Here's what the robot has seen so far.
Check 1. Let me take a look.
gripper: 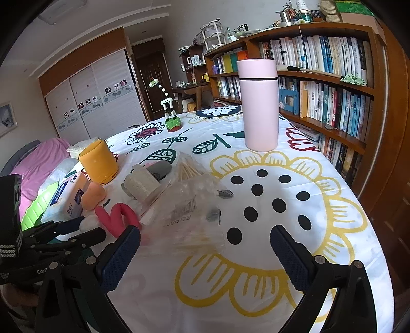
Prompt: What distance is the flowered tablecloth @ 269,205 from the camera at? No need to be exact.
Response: 17 cm

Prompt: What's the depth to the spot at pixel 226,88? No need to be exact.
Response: 140 cm

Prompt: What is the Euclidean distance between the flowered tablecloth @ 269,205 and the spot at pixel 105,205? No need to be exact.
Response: 26 cm

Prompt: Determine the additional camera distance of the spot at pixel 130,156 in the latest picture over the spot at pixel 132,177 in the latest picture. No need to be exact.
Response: 16 cm

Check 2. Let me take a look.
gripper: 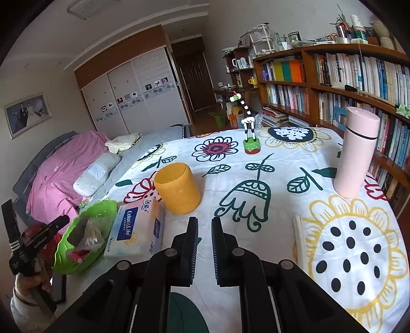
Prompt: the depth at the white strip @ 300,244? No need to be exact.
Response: 18 cm

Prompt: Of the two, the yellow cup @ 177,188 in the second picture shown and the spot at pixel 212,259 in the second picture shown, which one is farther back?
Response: the yellow cup @ 177,188 in the second picture shown

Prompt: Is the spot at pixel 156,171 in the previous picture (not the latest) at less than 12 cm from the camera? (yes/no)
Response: no

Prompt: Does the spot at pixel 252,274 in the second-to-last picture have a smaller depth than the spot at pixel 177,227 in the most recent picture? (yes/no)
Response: yes

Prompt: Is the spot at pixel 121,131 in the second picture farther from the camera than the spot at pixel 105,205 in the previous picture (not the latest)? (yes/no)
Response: yes

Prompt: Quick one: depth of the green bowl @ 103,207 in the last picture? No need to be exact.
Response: 34 cm

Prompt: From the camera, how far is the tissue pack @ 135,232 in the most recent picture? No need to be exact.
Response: 22 cm

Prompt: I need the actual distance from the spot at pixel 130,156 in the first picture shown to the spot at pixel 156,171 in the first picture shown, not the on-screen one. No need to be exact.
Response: 15 cm

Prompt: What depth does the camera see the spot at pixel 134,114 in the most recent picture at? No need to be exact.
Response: 314 cm

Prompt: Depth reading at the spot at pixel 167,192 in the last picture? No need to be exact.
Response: 26 cm

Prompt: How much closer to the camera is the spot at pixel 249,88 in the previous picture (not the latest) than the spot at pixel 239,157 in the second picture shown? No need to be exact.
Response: 21 cm

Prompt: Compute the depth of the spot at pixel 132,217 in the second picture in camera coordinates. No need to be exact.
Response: 25 cm

